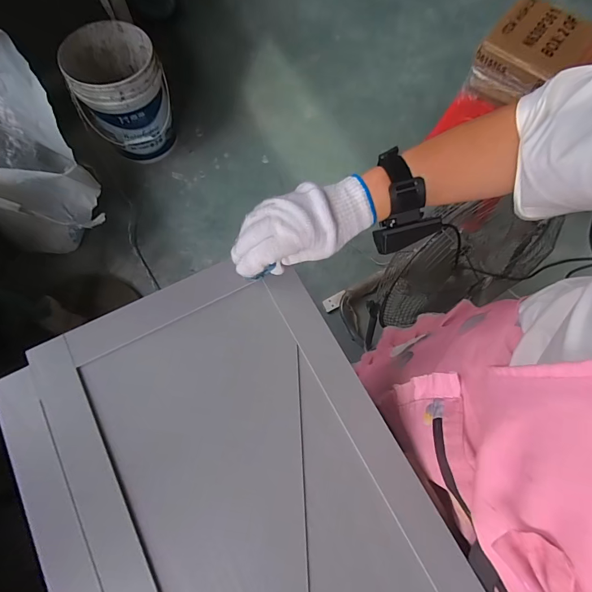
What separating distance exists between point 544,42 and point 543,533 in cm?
124.0

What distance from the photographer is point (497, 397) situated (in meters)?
0.23

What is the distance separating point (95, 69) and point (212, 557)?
5.263 feet

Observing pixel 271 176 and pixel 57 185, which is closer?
pixel 57 185

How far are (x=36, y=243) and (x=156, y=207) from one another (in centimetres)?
43.4

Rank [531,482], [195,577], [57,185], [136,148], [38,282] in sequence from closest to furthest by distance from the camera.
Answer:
[531,482]
[195,577]
[57,185]
[38,282]
[136,148]

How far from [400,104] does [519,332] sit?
1.79 meters

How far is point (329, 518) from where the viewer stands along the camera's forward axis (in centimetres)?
35.2

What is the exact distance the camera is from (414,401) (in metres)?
0.41

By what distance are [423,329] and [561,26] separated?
1.05m

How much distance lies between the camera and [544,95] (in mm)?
293

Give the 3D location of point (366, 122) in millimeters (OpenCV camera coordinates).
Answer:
(347, -851, 1754)

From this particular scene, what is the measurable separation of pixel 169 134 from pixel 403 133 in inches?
43.20

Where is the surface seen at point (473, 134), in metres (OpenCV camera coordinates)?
(0.166, -0.151, 0.334)

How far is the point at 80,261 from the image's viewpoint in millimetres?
1278

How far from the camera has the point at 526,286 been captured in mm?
1106

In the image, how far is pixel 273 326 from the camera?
42.4 centimetres

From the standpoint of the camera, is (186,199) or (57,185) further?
(186,199)

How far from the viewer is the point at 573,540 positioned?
0.18m

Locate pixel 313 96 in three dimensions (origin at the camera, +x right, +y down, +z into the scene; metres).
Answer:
(0.084, -0.945, 1.694)

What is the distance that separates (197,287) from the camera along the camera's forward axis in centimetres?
42.0

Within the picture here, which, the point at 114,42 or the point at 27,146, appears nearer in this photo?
the point at 27,146

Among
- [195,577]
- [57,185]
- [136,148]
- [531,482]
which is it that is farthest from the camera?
[136,148]
